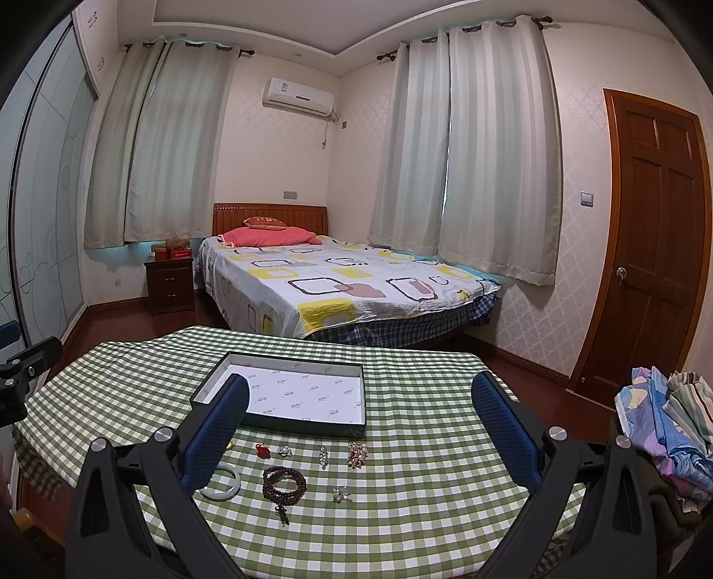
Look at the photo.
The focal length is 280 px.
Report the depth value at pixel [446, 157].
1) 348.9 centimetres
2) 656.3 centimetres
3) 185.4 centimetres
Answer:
3
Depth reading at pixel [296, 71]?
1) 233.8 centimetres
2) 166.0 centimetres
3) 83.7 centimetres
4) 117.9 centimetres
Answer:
1
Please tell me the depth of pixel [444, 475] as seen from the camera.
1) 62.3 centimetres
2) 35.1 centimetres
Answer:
2
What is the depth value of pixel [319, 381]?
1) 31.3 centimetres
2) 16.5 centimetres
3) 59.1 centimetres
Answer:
3
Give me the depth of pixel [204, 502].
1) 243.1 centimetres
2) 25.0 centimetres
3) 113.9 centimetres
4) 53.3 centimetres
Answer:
2
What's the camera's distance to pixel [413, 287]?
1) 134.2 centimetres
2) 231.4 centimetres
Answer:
1
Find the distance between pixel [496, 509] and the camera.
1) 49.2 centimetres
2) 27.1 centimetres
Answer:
2
